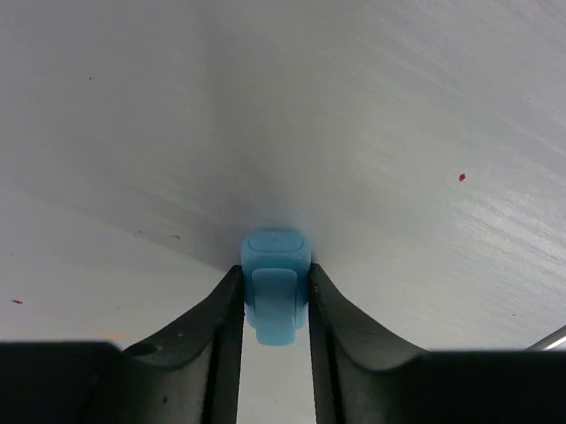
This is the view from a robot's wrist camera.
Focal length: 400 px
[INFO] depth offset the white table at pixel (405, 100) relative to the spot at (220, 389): 0.028 meters
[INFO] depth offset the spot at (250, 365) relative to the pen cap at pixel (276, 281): 0.057 meters
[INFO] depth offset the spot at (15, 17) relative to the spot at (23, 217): -0.038 meters
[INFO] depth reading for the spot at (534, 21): 0.096 meters
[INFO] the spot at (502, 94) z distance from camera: 0.107 meters
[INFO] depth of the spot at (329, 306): 0.100 meters
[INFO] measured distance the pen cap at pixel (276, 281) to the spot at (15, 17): 0.101 meters
